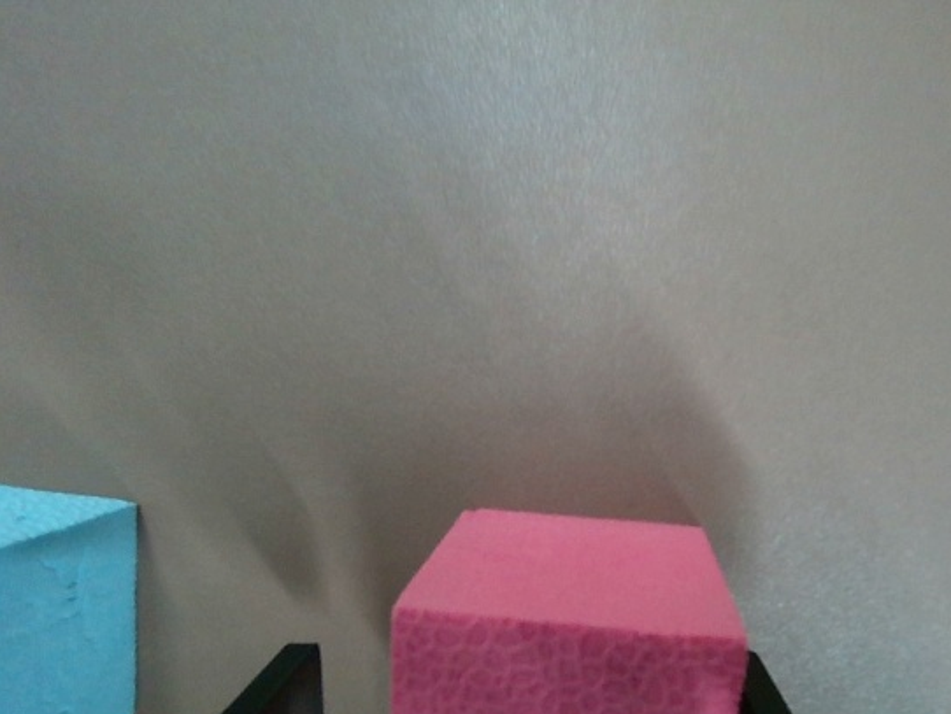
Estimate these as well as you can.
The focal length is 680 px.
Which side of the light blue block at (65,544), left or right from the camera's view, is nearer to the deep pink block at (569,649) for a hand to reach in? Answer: right
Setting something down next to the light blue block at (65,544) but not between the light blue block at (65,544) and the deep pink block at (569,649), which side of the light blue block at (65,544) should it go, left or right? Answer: left
